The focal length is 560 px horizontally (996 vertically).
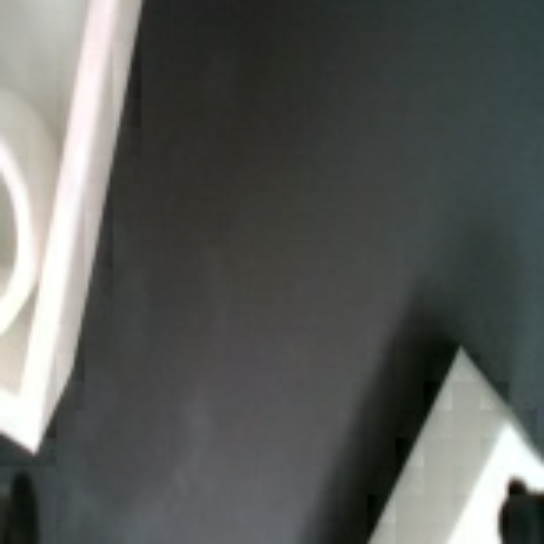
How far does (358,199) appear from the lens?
0.165 metres

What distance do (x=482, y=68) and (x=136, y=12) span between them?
0.097 meters

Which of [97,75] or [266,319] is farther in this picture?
[266,319]

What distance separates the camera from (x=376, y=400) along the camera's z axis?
176mm

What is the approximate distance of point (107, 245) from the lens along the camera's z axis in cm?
16.1

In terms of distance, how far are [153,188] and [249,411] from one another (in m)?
0.049

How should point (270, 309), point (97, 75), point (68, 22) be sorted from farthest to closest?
point (270, 309)
point (68, 22)
point (97, 75)

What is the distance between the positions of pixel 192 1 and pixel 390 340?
82mm

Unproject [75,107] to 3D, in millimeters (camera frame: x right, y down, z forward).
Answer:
(-45, -21, 125)

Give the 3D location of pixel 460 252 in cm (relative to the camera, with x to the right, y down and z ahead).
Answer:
(5.6, -0.3, 17.0)

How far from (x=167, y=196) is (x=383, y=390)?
0.074 meters

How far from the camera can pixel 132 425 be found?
0.559ft

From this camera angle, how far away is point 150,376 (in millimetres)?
169

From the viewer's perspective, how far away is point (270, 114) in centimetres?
15.9

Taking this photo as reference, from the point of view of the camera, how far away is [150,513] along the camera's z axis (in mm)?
176

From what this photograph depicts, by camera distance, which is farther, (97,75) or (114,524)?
(114,524)

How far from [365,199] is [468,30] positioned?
3.8 cm

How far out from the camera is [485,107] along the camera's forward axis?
0.538ft

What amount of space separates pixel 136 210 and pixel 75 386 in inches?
1.43

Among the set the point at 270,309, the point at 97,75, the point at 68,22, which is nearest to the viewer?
the point at 97,75

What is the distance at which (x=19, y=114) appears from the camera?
0.139 m

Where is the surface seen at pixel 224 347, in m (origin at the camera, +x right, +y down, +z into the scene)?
(-0.015, 0.013, 0.169)

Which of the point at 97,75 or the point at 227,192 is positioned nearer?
the point at 97,75
